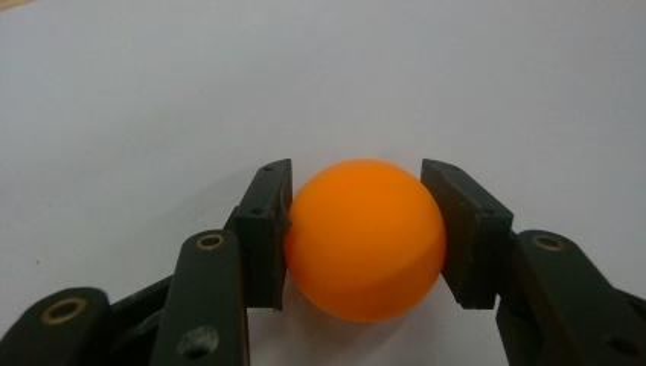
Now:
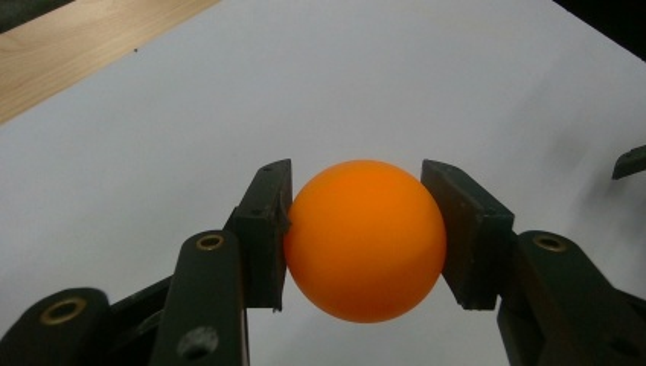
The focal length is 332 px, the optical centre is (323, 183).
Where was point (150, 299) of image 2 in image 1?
on the gripper
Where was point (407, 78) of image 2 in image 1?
[574, 96]
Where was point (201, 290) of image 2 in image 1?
on the gripper
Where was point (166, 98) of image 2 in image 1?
[88, 83]
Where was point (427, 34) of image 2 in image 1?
[601, 24]
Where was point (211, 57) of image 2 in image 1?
[198, 21]
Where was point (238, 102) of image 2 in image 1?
[229, 106]
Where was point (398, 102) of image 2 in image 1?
[561, 141]
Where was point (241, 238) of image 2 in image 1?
on the gripper
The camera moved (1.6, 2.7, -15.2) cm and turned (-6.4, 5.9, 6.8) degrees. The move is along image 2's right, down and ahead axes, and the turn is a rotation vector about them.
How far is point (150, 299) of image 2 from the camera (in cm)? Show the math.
Match in image 1: it moves with the camera, so can't triangulate
Estimated depth ≈ 6.8 cm
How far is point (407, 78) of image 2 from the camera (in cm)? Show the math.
Match in image 1: (574, 96)
Lens distortion: small
Without the rotation = (574, 96) rotated by (6.4, -5.9, -6.8) degrees = (519, 36)
Shift in x = 519 − 407 = 112 px
Pixels from centre = 519 − 323 = 196 px
Depth = (focal length × move right − pixels from centre × move ahead) / shift = (332 × 1.6 − 196 × (-15.2)) / 112 = (531.2 − (-2979.2)) / 112 = 3510.4 / 112 = 31.3 cm
